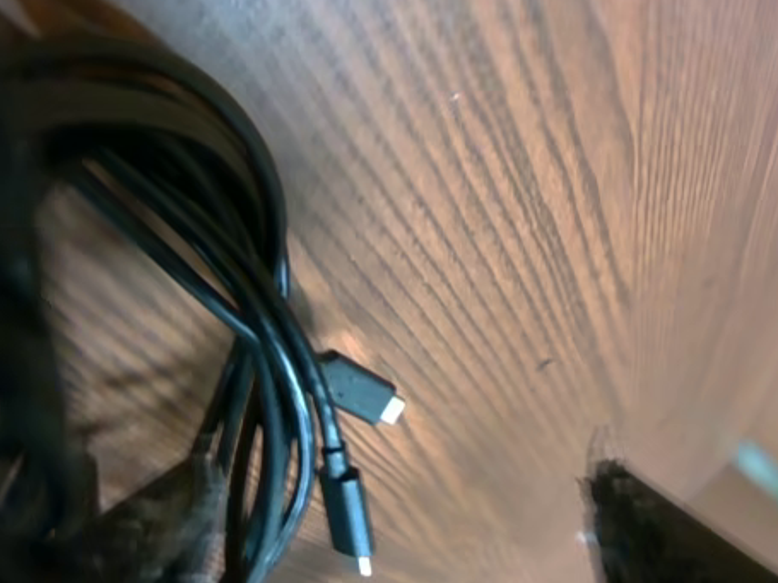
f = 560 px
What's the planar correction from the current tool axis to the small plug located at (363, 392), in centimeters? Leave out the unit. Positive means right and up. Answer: (-1.6, -4.4)
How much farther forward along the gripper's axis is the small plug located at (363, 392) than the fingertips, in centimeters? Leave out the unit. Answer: 8.6
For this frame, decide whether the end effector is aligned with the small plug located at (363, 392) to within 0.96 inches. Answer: No.
